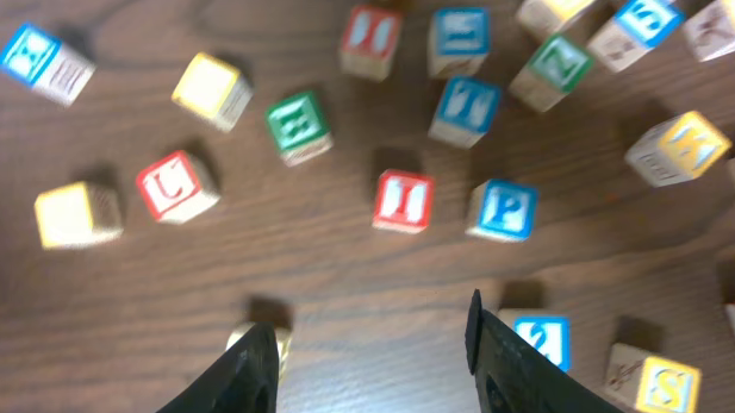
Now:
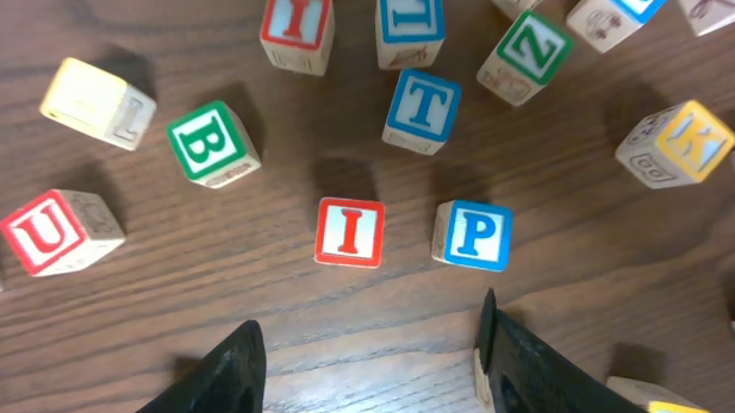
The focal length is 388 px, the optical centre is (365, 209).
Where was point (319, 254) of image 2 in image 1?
[377, 216]
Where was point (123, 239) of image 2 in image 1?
[219, 199]
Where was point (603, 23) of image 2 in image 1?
[618, 46]
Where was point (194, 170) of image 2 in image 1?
[283, 145]
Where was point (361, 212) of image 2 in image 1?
[415, 183]
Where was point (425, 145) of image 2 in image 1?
[466, 137]
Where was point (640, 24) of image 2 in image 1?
[649, 48]
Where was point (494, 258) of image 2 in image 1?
[520, 229]
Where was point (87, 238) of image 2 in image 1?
[200, 190]
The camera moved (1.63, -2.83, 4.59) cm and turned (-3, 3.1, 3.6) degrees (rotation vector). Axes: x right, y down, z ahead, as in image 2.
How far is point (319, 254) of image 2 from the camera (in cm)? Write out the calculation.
Same point in image 1: (377, 216)
Lens distortion: small
With the camera's turn undone = (377, 216) rotated by (3, -3.1, -3.6) degrees = (356, 196)
Parallax in y = 196 - 254 = -58 px
Pixels from centre = 196 - 209 = -13 px
Depth = (focal length * move down - pixels from centre * move ahead) / parallax = (388 * (-2.83) - (-13) * 4.59) / (-58) = (-1098.04 - (-59.67)) / (-58) = -1038.37 / (-58) = 17.9 cm
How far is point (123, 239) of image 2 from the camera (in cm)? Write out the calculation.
Same point in image 1: (219, 199)
Lens distortion: small
With the camera's turn undone = (219, 199) rotated by (3, -3.1, -3.6) degrees = (193, 188)
Parallax in x = 193 - 123 = 70 px
Pixels from centre = 193 - 365 = -172 px
Depth = (focal length * move right - pixels from centre * move ahead) / parallax = (388 * 1.63 - (-172) * 4.59) / 70 = (632.44 - (-789.48)) / 70 = 1421.92 / 70 = 20.3 cm
